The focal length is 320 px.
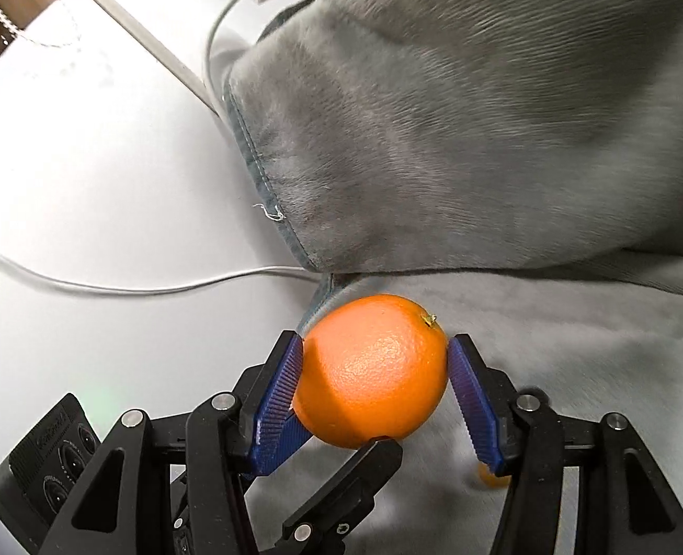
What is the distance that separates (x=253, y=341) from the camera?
0.882 ft

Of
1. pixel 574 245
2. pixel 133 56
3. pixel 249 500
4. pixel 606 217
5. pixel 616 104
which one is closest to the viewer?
pixel 616 104

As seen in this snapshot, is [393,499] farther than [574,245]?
Yes

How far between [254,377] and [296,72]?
154 millimetres

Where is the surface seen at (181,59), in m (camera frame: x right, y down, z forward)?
(-0.131, -0.165, 0.186)

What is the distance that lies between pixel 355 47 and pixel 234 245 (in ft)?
0.58

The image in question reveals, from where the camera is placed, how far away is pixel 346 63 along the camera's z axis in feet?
0.43

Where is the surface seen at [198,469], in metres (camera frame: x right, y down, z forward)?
(-0.031, 0.041, 0.055)

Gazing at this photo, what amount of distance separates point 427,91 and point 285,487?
28.4 centimetres

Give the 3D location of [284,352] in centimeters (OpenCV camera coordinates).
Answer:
(-1.9, 2.5, 10.5)

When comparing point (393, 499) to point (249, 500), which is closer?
point (393, 499)

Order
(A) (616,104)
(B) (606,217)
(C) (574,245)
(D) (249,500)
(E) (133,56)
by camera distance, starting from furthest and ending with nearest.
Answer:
(D) (249,500), (E) (133,56), (C) (574,245), (B) (606,217), (A) (616,104)

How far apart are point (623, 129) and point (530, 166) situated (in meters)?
0.05

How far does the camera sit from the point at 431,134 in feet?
0.46

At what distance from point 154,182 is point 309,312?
179 millimetres

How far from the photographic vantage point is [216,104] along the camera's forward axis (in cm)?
21.7

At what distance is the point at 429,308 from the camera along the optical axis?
22.4cm

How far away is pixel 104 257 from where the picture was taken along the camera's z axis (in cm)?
18.1

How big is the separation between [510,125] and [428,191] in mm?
68

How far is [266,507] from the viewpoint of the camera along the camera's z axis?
0.22 m

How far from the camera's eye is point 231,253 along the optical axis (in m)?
0.25

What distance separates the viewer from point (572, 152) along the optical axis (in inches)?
3.83

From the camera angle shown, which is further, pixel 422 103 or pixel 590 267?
pixel 590 267
